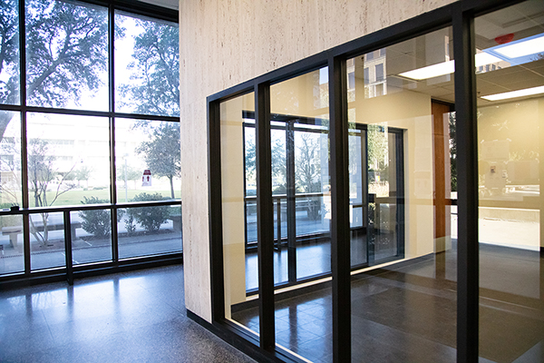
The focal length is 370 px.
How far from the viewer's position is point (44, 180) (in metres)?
5.30

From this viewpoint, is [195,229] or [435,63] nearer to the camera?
[435,63]

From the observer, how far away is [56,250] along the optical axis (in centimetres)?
531

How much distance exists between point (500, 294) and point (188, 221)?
3.01 meters

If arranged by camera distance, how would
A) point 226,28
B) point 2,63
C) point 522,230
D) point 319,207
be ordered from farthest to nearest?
point 2,63 > point 226,28 > point 319,207 > point 522,230

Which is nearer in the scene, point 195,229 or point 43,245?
point 195,229

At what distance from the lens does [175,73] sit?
6.20 meters

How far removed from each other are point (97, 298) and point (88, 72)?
3302 mm

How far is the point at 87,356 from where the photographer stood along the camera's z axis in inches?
119

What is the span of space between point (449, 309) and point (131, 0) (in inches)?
237

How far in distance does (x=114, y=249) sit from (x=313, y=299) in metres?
4.14

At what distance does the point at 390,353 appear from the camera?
6.98 feet

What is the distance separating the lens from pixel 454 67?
1.67 metres

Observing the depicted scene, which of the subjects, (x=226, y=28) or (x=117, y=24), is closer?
(x=226, y=28)

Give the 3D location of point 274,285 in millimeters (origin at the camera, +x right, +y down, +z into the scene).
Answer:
(18, 843, 3000)

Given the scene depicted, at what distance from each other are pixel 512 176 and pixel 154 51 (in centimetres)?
579

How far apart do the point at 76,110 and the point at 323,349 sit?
4901mm

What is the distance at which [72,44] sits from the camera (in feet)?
17.8

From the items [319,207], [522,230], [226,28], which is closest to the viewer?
[522,230]

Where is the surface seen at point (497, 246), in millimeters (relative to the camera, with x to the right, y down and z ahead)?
(979, 282, 1606)

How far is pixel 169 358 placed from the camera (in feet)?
9.75

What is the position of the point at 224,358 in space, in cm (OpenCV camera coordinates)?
(-39, 143, 300)

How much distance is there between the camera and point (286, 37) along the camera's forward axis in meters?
2.60
